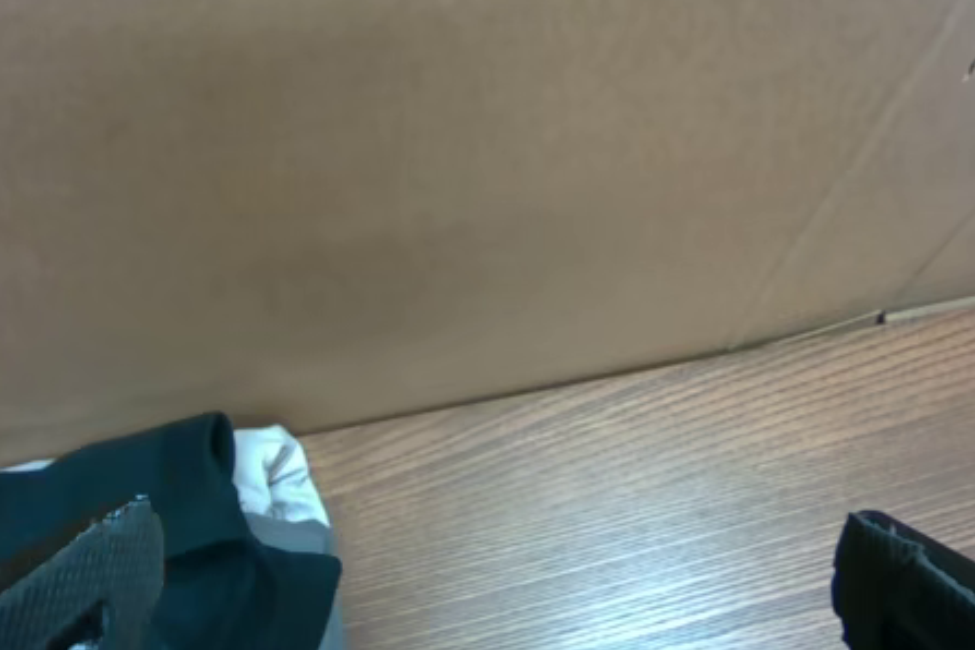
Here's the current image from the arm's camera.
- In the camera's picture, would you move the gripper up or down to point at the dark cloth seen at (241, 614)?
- Down
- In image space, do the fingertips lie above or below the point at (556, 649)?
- Above
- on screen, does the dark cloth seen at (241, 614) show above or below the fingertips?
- Below
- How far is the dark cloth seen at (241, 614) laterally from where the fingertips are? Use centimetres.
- 10.3 cm to the left
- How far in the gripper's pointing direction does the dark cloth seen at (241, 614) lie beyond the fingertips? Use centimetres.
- 12.3 cm
